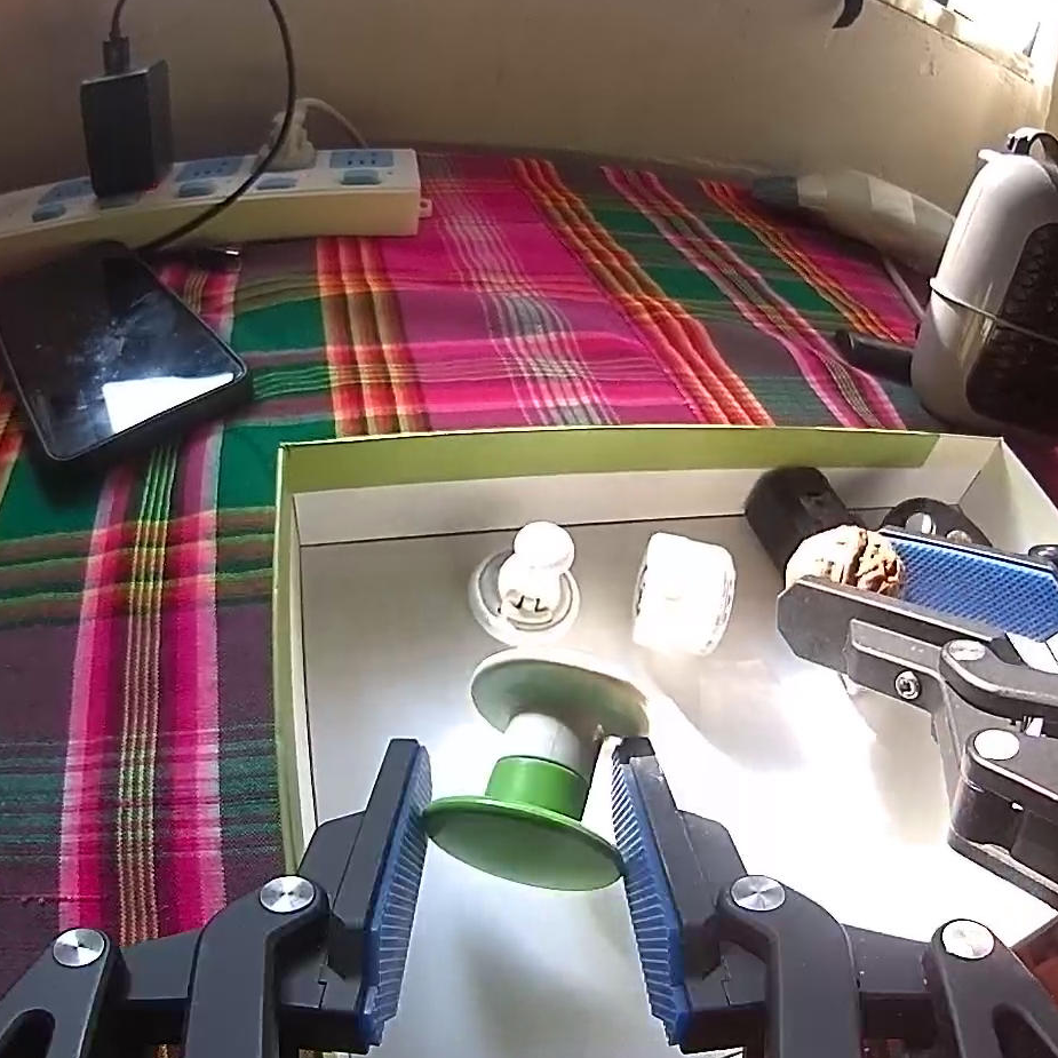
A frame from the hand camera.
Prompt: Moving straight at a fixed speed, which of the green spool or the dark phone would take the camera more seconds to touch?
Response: The dark phone

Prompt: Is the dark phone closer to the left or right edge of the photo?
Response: Left

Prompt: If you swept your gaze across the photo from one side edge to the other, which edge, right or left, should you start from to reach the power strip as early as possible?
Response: Left

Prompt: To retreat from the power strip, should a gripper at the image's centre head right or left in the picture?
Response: Right

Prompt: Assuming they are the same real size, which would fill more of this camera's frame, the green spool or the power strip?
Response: The green spool

